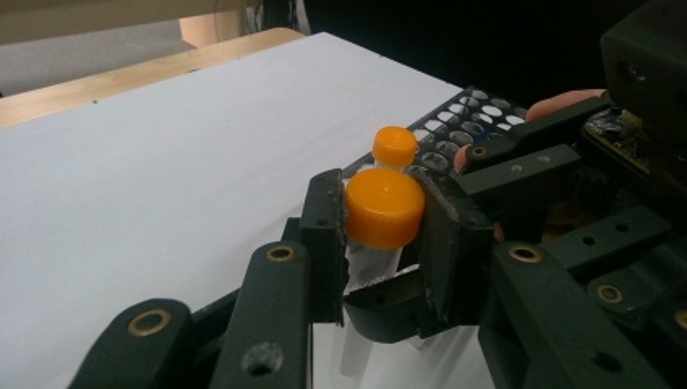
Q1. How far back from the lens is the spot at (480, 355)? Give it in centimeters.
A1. It's 23.1 centimeters away.

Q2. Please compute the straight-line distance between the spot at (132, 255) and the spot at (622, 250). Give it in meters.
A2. Close to 0.277 meters.

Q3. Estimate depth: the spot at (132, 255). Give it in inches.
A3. Approximately 9.9 inches.

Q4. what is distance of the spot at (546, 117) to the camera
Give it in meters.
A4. 0.136 meters or so.

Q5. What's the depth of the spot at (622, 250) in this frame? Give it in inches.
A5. About 3.7 inches from the camera.

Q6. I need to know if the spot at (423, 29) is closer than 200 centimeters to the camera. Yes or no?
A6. yes

